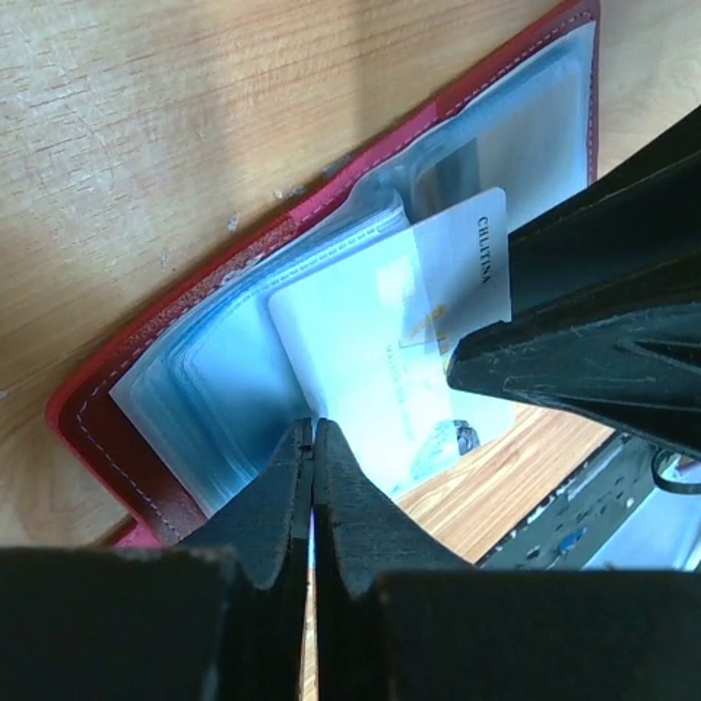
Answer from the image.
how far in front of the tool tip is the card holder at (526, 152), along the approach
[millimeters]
55 mm
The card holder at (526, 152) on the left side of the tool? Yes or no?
no
